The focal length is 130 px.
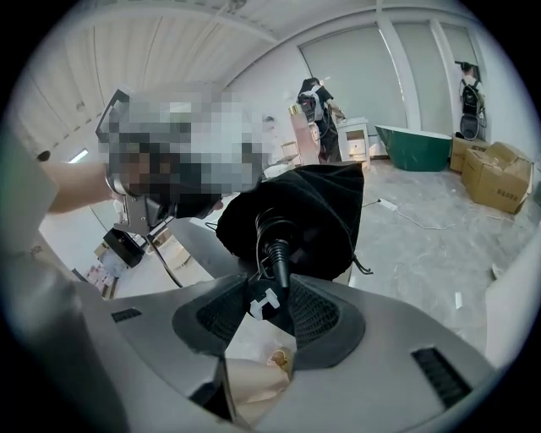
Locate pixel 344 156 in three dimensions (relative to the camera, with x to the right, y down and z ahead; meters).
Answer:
(1.297, -0.995, 1.935)

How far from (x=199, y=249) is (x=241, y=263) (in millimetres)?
133

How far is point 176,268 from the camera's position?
150.9 cm

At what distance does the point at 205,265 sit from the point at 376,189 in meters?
1.900

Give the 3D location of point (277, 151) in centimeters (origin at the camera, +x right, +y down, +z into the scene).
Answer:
(18.7, -147.9, 286.0)

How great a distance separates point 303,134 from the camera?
328 mm

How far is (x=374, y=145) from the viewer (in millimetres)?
1841

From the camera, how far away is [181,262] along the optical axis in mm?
1526

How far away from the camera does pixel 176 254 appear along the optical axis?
152.9 centimetres

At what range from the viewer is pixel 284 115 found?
7.914 feet

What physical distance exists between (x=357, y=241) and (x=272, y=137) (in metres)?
2.806

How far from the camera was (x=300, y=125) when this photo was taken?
1.039 ft

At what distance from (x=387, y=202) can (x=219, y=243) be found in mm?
1608

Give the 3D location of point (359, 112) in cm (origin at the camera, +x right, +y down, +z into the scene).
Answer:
(167.3, -188.6, 171.5)

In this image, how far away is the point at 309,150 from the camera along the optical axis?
352 mm

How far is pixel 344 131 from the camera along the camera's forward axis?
168.1 centimetres
